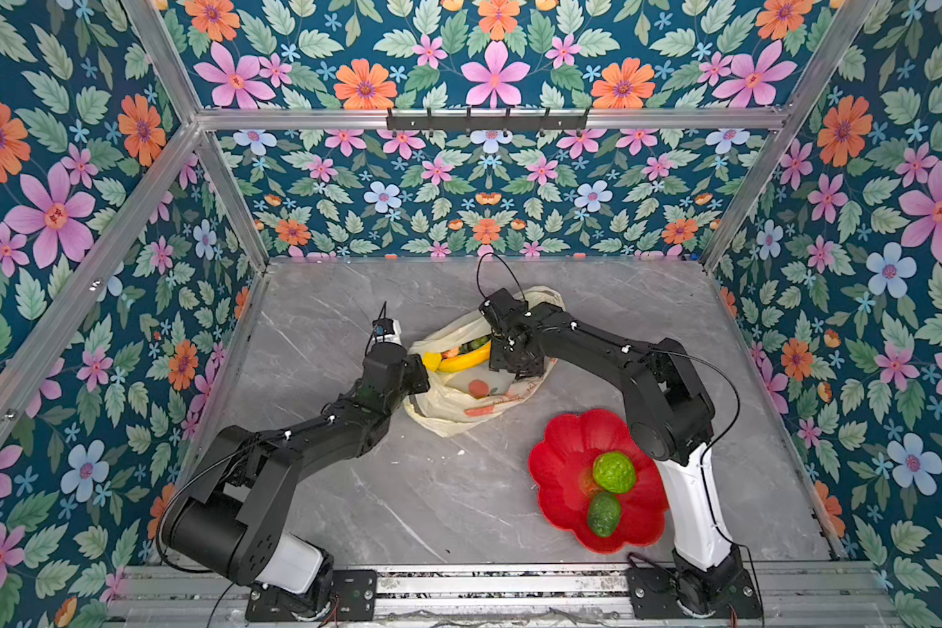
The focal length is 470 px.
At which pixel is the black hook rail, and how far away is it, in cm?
(548, 121), 93.6 cm
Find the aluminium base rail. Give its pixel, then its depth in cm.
(566, 600), 75.5 cm
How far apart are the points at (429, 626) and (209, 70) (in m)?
1.043
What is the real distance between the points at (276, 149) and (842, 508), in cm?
130.8
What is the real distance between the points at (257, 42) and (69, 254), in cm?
47.7
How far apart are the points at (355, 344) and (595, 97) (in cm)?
72.8
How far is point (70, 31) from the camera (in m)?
0.682
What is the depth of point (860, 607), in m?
0.747
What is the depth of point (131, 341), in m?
0.814
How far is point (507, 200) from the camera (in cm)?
113.8
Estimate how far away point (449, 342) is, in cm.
94.0
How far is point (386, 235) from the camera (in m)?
1.217
